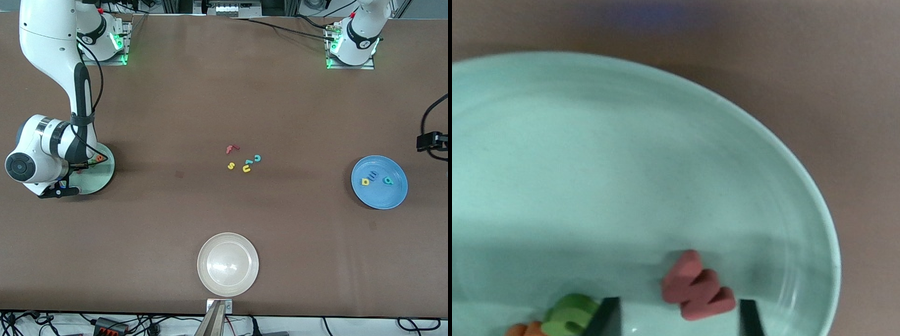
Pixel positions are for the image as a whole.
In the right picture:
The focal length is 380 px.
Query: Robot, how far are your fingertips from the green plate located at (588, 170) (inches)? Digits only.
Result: 3.0
